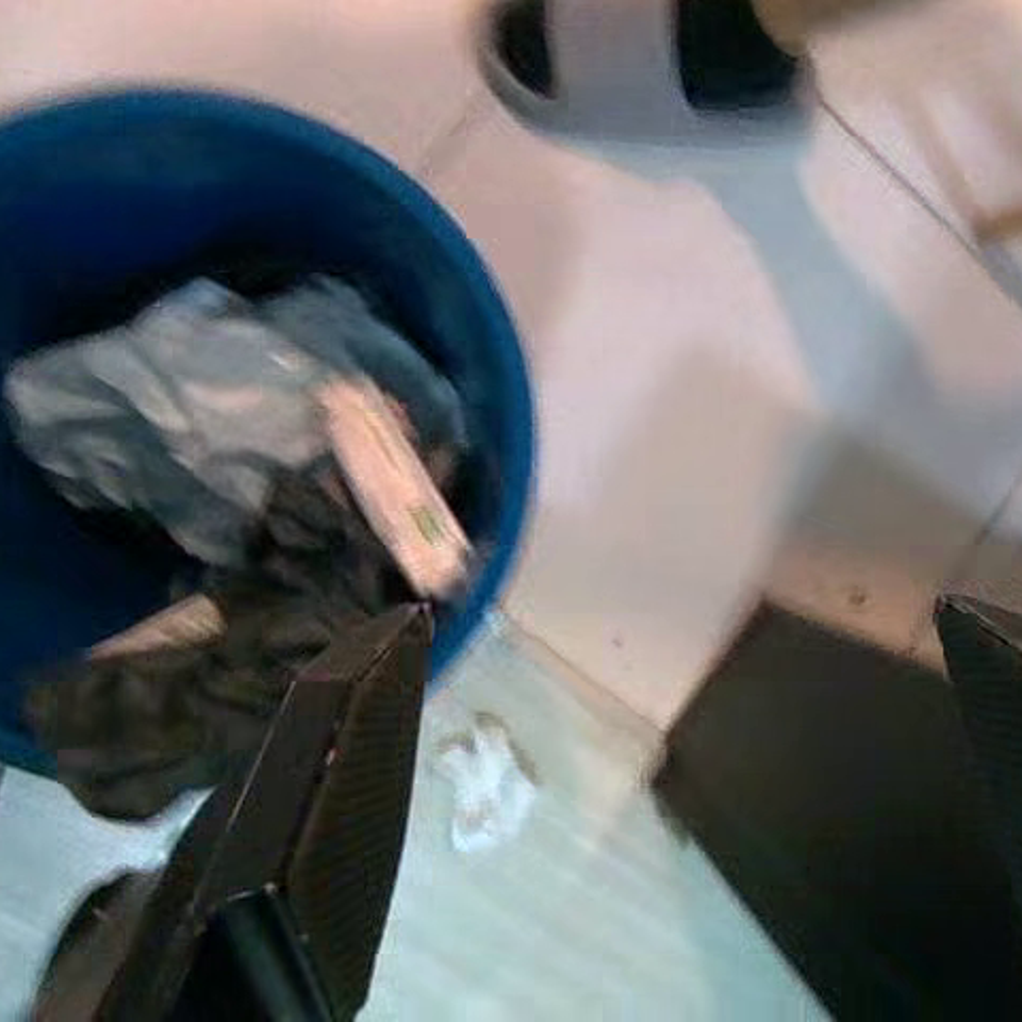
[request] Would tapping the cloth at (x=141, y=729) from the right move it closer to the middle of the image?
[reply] no
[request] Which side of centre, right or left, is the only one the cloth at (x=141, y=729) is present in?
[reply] left
